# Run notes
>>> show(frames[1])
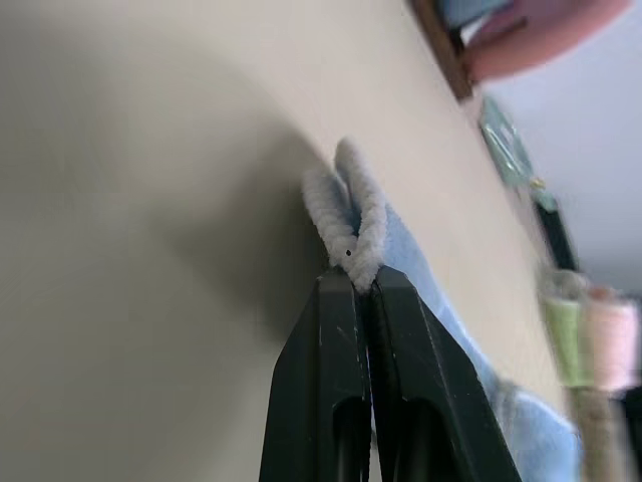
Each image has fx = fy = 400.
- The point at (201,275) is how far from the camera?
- 10.3 cm.
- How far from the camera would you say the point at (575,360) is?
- 52.0 cm.
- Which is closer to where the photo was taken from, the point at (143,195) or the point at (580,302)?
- The point at (143,195).
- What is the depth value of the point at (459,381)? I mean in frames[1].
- 6.2 cm.
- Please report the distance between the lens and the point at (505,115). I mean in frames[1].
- 63.8 cm.
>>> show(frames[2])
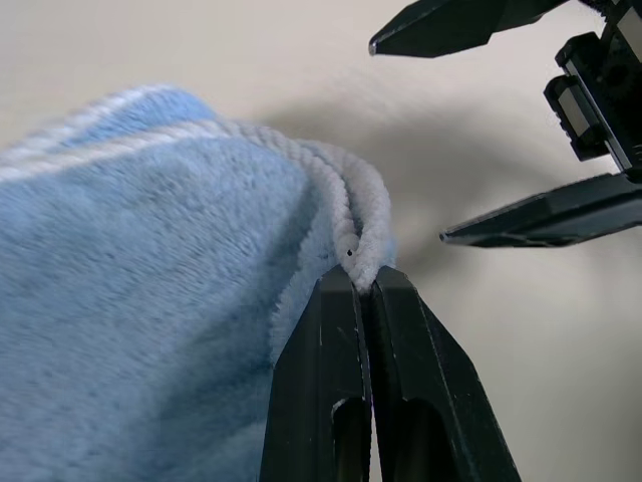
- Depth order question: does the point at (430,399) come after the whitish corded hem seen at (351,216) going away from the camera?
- Nope.
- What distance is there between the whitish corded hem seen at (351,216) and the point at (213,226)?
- 4.0 cm.
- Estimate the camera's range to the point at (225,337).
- 10.6 cm.
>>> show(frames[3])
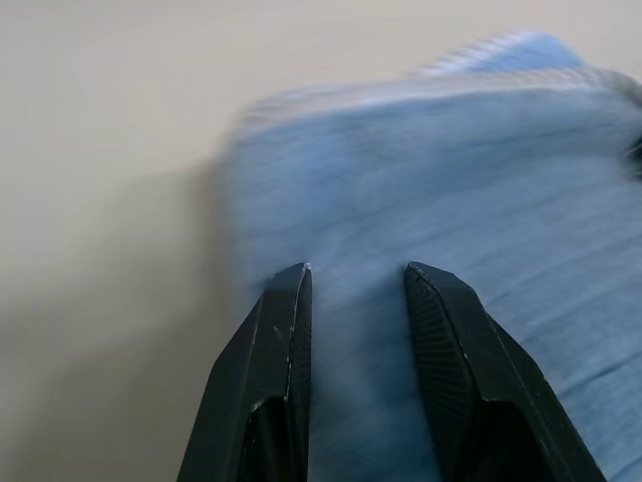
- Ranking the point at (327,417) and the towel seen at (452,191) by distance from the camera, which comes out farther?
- The towel seen at (452,191).
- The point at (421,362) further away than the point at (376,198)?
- Nope.
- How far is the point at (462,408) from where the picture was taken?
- 6.2 cm.
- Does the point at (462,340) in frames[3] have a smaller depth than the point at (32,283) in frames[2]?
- Yep.
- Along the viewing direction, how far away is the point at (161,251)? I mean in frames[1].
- 9.6 cm.
